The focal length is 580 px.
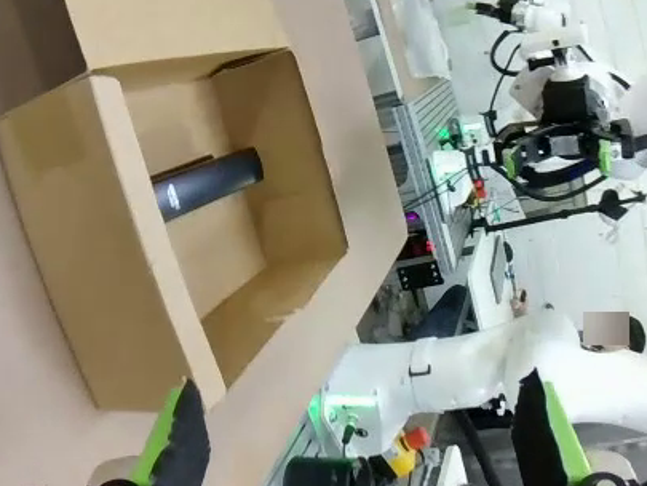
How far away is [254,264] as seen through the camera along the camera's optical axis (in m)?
0.514

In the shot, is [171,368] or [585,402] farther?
[585,402]

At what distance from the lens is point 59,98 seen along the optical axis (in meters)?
0.258

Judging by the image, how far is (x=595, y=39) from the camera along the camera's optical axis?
9.253 feet

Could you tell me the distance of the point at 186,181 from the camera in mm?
380

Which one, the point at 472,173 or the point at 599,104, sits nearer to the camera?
the point at 599,104

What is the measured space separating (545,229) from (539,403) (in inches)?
137.71

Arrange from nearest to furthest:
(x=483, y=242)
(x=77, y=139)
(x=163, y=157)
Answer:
(x=77, y=139) → (x=163, y=157) → (x=483, y=242)

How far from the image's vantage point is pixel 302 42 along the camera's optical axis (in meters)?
0.691

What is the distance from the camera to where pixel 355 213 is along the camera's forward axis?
0.767 meters

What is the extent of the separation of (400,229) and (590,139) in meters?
0.403

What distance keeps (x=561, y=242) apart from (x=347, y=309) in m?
3.045

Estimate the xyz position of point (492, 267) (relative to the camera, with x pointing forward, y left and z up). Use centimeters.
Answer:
(232.2, -69.9, -10.6)

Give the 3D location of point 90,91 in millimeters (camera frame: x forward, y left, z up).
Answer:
(250, 110, 70)

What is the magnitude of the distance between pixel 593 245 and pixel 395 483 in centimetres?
281.7

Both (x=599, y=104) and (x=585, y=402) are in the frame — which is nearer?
(x=599, y=104)

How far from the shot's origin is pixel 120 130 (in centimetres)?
26.2

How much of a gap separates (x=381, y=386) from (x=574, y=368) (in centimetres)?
28.4

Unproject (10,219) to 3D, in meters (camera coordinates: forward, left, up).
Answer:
(0.292, 0.176, 0.012)

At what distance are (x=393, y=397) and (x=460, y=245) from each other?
53.69 inches

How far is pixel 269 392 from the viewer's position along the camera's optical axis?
1.671 ft

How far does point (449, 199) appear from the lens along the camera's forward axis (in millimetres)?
1867

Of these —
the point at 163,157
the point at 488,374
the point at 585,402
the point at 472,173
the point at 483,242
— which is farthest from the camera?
the point at 483,242
